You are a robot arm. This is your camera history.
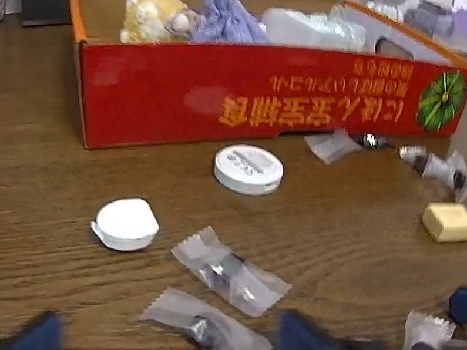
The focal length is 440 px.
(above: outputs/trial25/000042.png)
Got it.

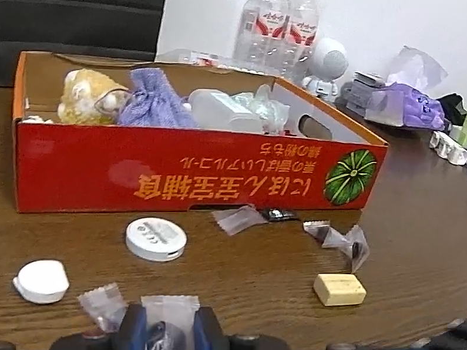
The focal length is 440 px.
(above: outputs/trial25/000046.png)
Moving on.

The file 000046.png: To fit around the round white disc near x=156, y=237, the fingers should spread 4 centimetres.
